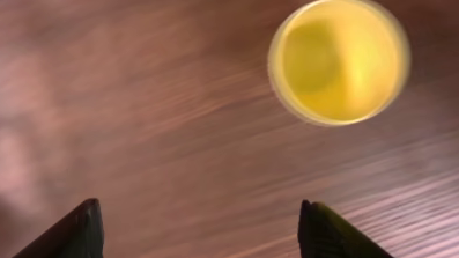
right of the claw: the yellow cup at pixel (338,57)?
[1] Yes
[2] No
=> 1
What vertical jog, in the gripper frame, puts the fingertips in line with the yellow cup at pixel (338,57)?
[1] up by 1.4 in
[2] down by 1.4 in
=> 2
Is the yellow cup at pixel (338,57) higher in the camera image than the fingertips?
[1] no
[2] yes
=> 2
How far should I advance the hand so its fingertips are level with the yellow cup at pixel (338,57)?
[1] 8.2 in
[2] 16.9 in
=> 1
